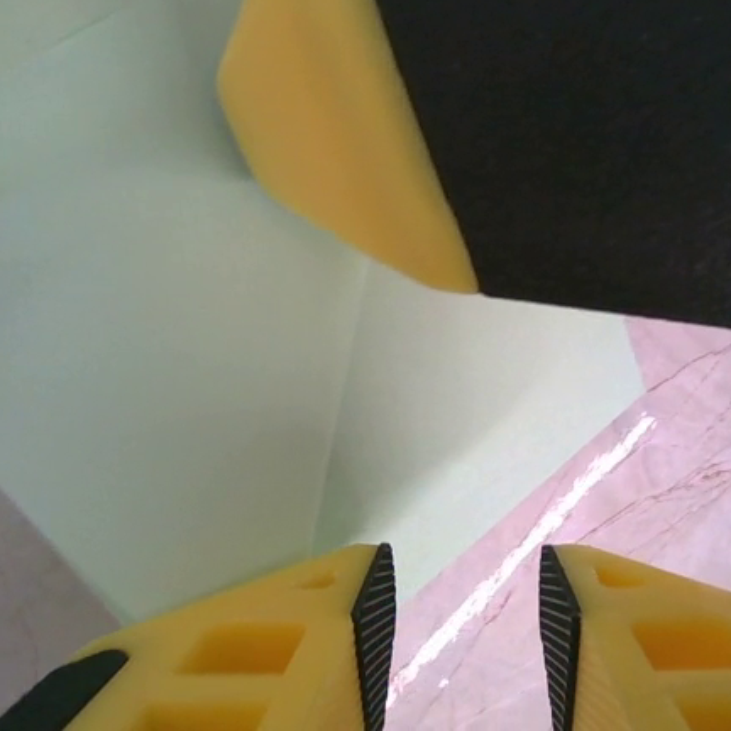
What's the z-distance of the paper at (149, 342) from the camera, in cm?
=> roughly 8.2 centimetres
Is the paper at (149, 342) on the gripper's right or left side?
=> left
